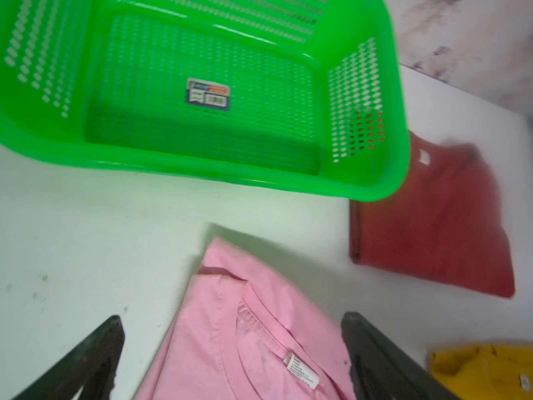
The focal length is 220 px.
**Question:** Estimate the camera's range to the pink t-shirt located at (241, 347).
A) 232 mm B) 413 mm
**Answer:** A

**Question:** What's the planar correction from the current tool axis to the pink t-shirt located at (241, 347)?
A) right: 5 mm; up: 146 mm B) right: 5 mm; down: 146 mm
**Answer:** B

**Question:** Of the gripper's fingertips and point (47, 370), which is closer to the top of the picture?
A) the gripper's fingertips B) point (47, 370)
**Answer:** A

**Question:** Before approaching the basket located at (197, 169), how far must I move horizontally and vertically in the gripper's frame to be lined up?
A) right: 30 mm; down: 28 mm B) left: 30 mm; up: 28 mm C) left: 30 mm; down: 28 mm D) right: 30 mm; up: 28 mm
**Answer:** B

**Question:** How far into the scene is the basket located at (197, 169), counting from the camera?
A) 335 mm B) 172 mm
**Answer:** B

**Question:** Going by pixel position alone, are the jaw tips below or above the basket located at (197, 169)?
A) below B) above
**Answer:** A

